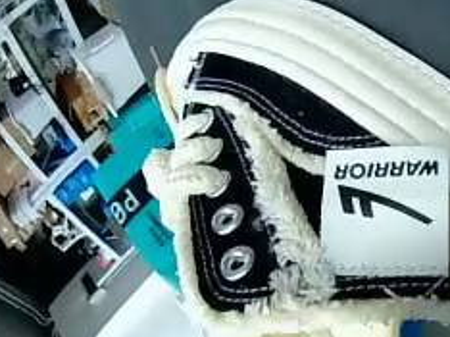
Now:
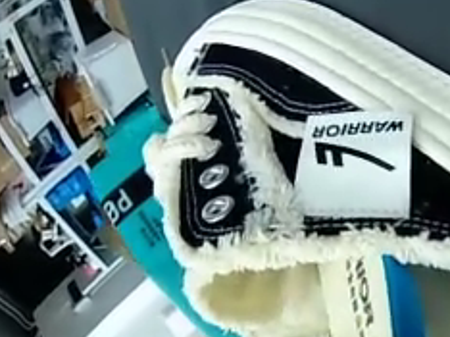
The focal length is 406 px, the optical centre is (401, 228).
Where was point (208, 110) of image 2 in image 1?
[212, 132]
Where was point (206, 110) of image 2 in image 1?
[210, 132]
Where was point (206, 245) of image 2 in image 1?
[232, 312]
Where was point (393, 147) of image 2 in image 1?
[428, 195]
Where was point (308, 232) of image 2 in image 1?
[342, 297]
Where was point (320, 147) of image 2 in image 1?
[345, 191]
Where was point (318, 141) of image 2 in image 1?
[342, 184]
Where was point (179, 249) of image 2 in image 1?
[200, 313]
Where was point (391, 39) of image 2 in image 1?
[412, 50]
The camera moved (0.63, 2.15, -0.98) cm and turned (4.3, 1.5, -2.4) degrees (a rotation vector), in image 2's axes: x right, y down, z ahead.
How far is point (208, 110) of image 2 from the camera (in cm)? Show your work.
Same point in image 1: (212, 132)
Lens distortion: too large to triangulate
Depth by eye ≈ 15.2 cm
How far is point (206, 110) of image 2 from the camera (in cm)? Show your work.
Same point in image 1: (210, 132)
Lens distortion: too large to triangulate
Depth by eye ≈ 15.4 cm
